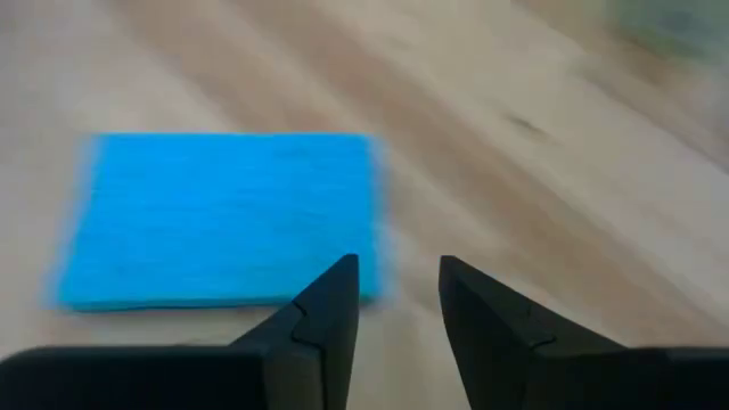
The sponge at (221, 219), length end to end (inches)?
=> Approximately 4.2 inches
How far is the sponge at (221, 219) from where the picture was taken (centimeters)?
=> Approximately 13.3 centimeters
